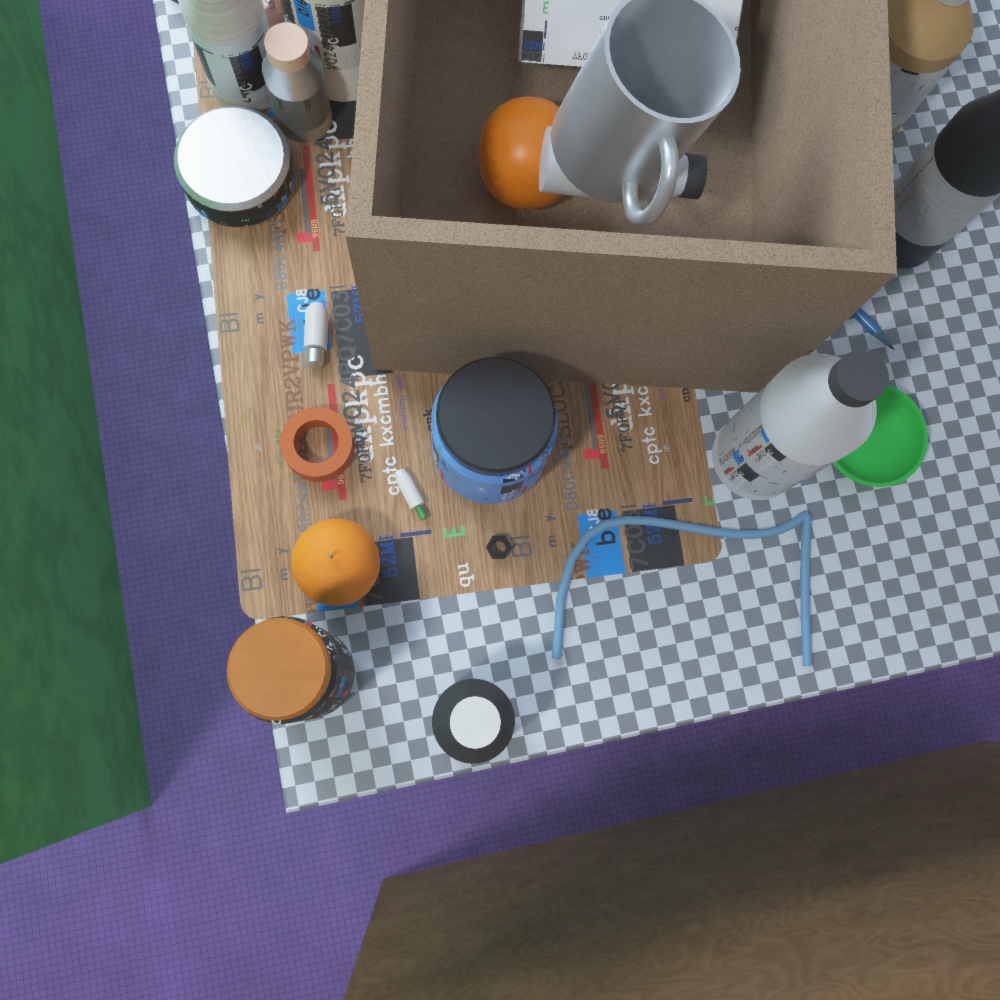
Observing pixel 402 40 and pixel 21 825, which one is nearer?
pixel 402 40

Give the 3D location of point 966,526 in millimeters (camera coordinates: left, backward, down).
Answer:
(-351, -745, 20)

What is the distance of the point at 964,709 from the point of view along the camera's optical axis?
146.3 centimetres

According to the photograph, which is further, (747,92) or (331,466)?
(747,92)

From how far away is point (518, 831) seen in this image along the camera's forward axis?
4.576ft

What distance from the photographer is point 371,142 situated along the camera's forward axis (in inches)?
21.21

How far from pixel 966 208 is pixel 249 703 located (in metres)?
0.576

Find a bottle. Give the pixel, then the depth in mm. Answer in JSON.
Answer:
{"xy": [800, 423], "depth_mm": 596}

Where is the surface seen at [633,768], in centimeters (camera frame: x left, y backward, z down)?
(-19.2, -142.0, 38.5)

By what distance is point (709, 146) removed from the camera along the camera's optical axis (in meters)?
0.791

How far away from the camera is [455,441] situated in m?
0.635

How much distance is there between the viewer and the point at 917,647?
2.380 ft

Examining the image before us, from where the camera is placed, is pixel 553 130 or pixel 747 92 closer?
pixel 553 130

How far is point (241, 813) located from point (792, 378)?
1.074 m

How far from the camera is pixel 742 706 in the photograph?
0.710m

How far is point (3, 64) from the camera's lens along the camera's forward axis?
1361 millimetres

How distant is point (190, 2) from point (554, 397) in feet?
1.211

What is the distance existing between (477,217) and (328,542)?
28.7 cm
